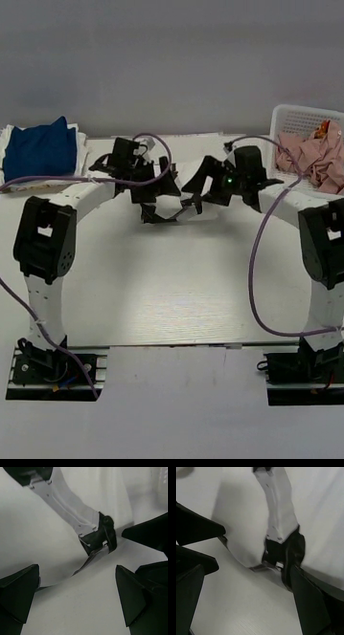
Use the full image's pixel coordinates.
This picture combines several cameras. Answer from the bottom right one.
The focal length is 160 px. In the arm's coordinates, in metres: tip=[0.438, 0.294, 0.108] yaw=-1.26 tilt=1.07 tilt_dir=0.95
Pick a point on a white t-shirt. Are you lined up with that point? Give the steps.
White t-shirt: at (340, 506)
Where the gripper would land, going straight down: (299, 558)
Error right in the image ~ 0.048 m
Error up in the image ~ 0.061 m
Image right, in the arm's axes = (cos(yaw), sin(yaw)) = (cos(-1.26), sin(-1.26)) = (0.306, -0.952)
Image up, in the arm's axes = (-sin(yaw), cos(yaw)) = (0.952, 0.306)
Move = error right * image right + error up * image up = 0.048 * (0.306, -0.952) + 0.061 * (0.952, 0.306) = (0.073, -0.027) m
Target = tip + move = (0.438, 0.294) + (0.073, -0.027) = (0.511, 0.267) m
Distance to move = sqrt(0.073**2 + (-0.027)**2) = 0.078 m
Lined up (within 0.02 m)? 0.078 >= 0.02, so no
